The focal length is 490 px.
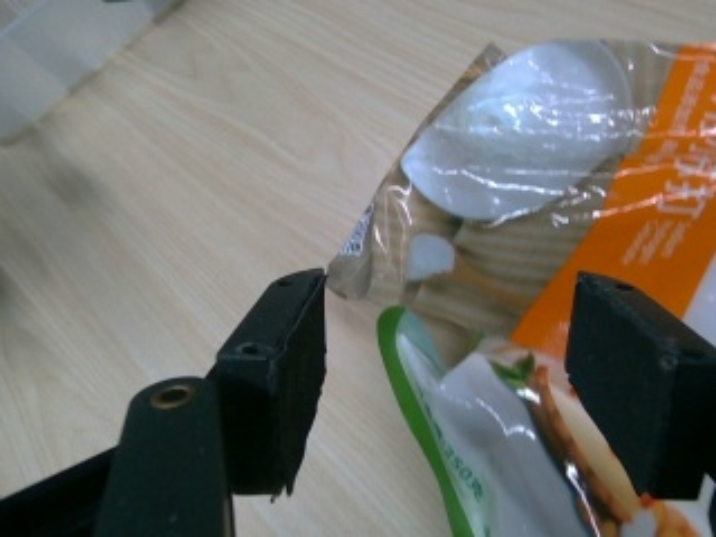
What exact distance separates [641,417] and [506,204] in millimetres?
107

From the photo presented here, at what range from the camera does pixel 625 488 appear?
109 mm

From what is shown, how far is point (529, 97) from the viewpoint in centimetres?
18.1

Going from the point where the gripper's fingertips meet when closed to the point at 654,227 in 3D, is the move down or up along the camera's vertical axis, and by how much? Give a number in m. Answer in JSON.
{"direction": "up", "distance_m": 0.019}

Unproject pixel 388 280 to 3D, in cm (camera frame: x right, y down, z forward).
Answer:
(1.2, 0.5, 18.4)

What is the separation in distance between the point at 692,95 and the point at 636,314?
12.4cm

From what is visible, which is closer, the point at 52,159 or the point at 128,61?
the point at 52,159

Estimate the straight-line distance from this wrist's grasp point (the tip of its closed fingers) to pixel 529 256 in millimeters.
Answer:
57

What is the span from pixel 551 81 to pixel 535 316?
0.317 ft

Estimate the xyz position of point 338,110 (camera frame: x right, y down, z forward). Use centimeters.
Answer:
(-1.0, -8.5, 26.3)

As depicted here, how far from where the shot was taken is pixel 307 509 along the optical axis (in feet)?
0.584

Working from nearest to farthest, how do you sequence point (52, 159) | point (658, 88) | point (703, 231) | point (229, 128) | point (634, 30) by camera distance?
point (703, 231), point (658, 88), point (634, 30), point (229, 128), point (52, 159)

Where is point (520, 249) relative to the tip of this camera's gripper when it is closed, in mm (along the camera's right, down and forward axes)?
(35, -13, 45)

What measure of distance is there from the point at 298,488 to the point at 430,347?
0.253ft

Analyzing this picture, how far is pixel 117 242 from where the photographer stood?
0.267 m

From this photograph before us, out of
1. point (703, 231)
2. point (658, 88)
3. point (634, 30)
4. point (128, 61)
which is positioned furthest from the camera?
point (128, 61)

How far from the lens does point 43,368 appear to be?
9.57 inches

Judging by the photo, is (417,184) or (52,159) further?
(52,159)

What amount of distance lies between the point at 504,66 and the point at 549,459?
15.1 centimetres

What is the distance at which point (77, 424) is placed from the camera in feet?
0.733

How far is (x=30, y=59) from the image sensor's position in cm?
30.5

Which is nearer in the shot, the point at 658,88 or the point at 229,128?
the point at 658,88

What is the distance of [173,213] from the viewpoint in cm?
26.5

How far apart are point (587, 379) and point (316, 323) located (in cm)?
5.2

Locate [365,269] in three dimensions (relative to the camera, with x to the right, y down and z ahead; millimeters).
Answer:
(4, 0, 190)

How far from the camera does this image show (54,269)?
27.1cm

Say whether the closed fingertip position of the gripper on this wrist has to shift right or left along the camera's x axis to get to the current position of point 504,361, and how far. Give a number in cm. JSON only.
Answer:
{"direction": "right", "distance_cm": 2.3}
